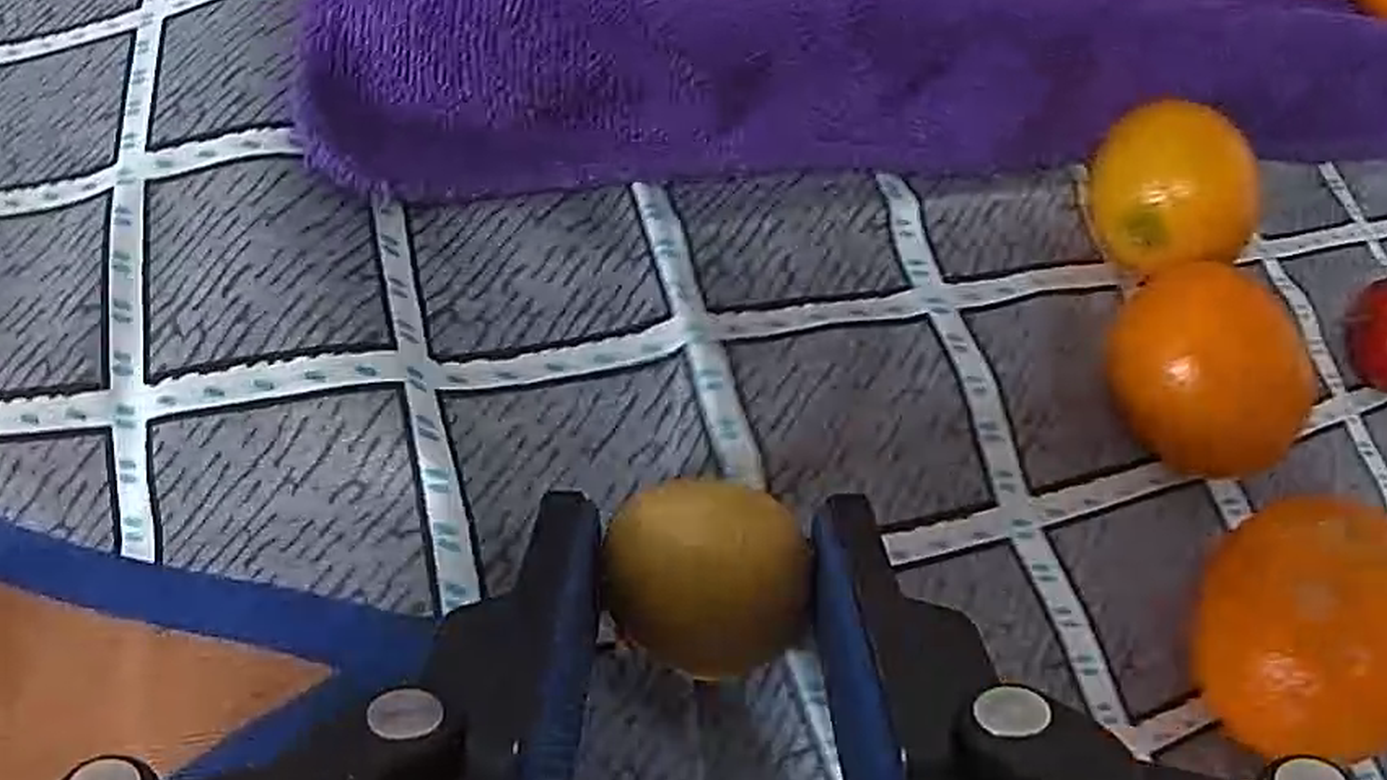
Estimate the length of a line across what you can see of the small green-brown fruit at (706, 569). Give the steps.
True size: about 2.5 cm
Edges: (706, 477), (706, 683)
Size in pixels = 683 - 477 = 206 px
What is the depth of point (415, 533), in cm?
11.9
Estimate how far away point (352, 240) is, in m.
0.141
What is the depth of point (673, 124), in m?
0.153
